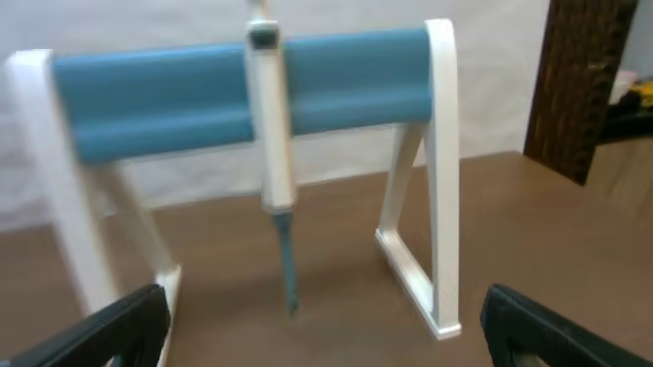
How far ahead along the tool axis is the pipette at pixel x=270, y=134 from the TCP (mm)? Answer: Still 145 mm.
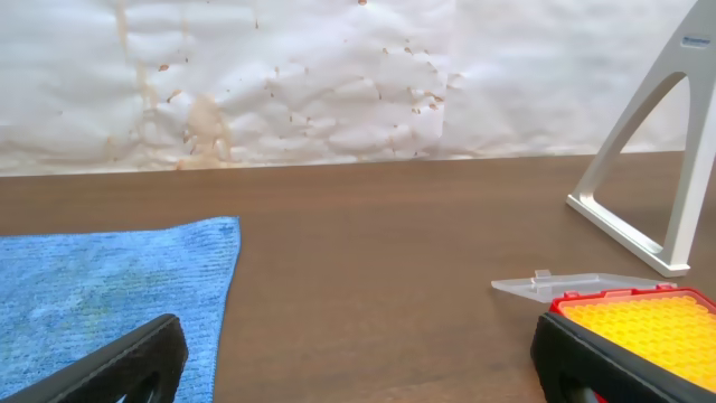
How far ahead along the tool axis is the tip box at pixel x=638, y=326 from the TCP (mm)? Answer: Still 125 mm.
